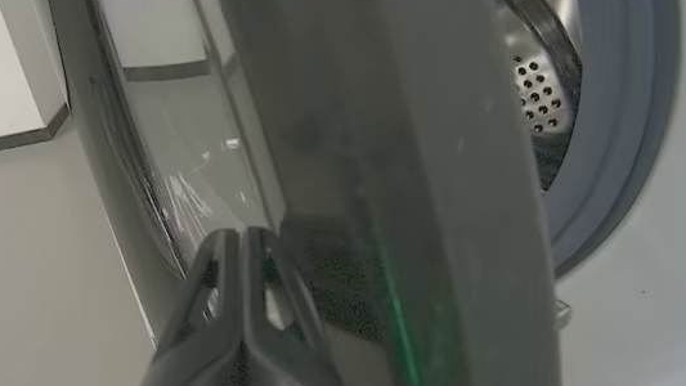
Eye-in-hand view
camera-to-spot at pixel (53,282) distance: 0.953 meters
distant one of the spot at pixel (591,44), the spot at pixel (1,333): the spot at pixel (1,333)
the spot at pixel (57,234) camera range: 1.063 meters
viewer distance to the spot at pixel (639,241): 0.286 meters
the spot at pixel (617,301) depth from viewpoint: 0.305 meters
